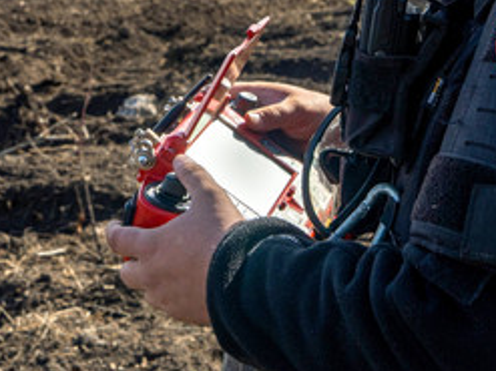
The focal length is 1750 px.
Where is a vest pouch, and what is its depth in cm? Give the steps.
Position in the image: (378, 105)
Edges: (376, 155), (380, 55)
Span in the image = √((380 − 376)² + (155 − 55)²) = 100 px
Actual span ≈ 7.6 cm
Depth = focal length × actual span ÷ span in the image = 1750 × 7.6 ÷ 100 = 133.0 cm
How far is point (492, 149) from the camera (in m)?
1.129
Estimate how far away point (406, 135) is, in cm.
129.7
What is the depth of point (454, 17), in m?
1.312
